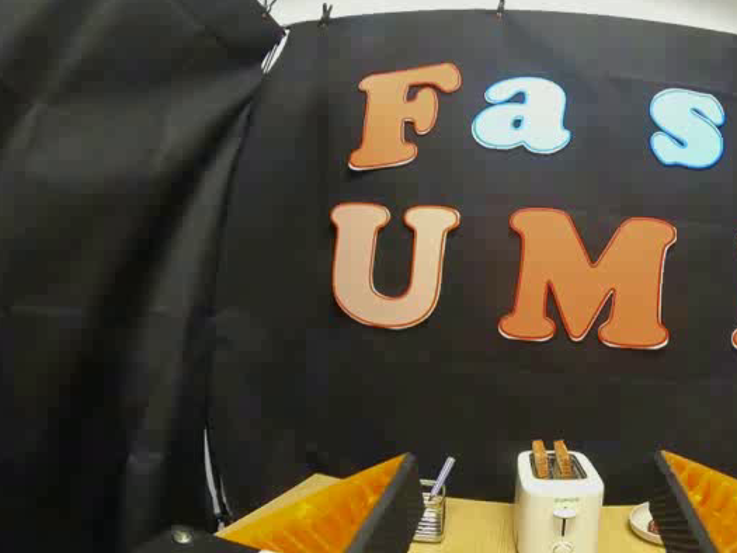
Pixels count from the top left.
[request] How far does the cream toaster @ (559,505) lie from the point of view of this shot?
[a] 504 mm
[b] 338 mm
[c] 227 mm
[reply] a
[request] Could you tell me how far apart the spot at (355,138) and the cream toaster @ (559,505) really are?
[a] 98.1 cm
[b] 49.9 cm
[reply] a
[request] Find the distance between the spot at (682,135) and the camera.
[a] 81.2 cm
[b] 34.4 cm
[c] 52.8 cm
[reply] a
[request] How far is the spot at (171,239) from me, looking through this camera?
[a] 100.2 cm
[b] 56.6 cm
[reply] a
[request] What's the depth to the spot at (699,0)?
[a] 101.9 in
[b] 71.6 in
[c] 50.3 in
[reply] c
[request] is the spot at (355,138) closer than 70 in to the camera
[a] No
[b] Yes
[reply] b
